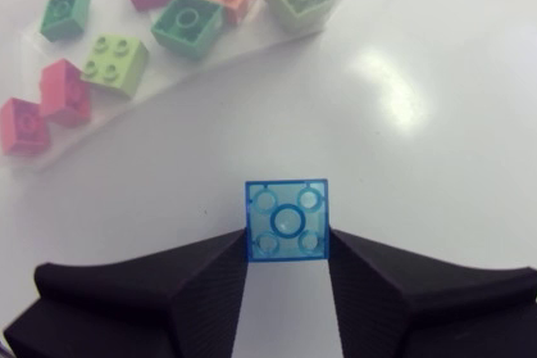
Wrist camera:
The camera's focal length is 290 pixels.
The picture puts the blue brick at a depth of 105 millimetres.
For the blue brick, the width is 30 millimetres.
